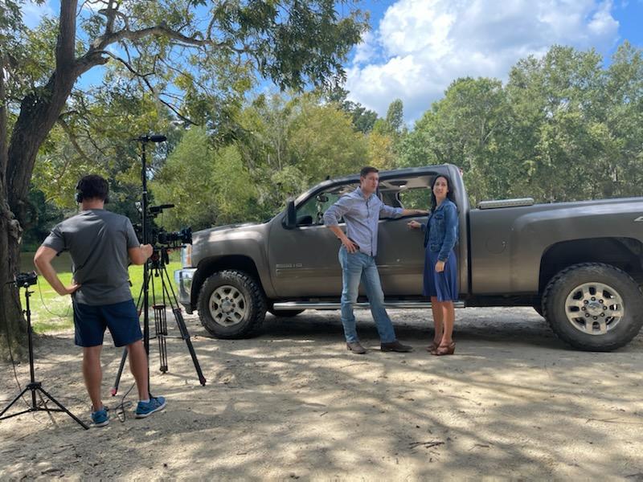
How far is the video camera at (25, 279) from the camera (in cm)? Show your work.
Edges: (15, 279), (37, 279)
Physical size ≈ 15.7 cm
Apparent size = 37 − 15 = 22 px
Focal length ≈ 500 px
Distance = focal length × physical size / apparent size = 500 × 15.7 / 22 = 356.8 cm
